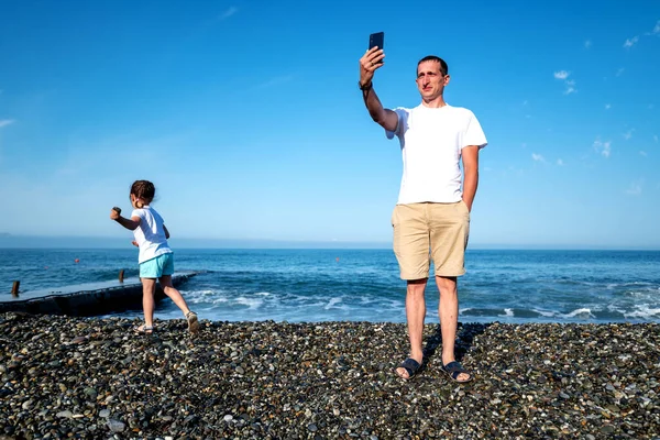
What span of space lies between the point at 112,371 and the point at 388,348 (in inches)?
131

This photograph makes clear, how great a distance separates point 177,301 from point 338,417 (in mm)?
3615

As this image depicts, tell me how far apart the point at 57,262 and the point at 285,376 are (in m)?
64.4

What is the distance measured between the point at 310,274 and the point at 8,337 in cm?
3188

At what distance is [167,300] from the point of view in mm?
19703

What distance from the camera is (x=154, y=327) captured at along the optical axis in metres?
6.45

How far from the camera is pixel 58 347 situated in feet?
17.3

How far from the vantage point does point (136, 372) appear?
14.8 ft

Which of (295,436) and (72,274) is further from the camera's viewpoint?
(72,274)

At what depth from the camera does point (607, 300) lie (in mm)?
17234

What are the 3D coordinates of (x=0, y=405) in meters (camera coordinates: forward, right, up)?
(3.73, -2.99, -1.68)

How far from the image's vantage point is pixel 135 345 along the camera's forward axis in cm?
536

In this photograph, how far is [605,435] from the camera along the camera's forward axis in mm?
3311

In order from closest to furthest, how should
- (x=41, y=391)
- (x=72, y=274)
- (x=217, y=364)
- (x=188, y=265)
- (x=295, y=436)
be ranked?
(x=295, y=436), (x=41, y=391), (x=217, y=364), (x=72, y=274), (x=188, y=265)

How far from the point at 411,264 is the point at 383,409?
4.71 ft

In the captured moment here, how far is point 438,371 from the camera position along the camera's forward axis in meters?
4.54

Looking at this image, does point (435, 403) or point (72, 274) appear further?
point (72, 274)

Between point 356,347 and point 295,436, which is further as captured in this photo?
point 356,347

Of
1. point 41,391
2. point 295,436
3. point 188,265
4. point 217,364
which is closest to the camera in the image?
point 295,436

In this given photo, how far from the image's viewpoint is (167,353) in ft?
16.7

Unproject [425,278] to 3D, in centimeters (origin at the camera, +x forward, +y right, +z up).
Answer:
(443, 102, -63)

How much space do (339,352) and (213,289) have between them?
65.7 ft

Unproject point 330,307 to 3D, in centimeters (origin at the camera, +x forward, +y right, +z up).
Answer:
(1597, 2, -340)
